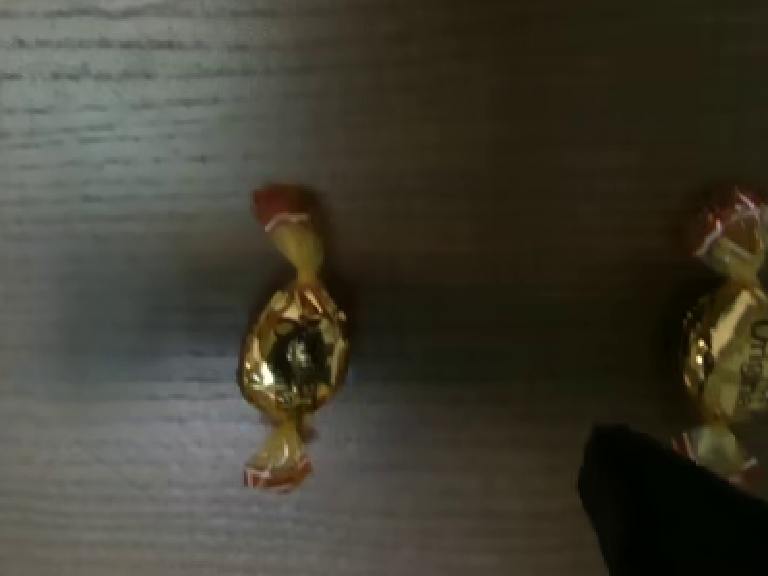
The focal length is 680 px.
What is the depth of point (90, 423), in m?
0.14
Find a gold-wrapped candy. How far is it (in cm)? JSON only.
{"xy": [294, 344], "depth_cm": 12.5}
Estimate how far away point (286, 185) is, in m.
0.13
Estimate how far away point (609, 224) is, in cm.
13.1
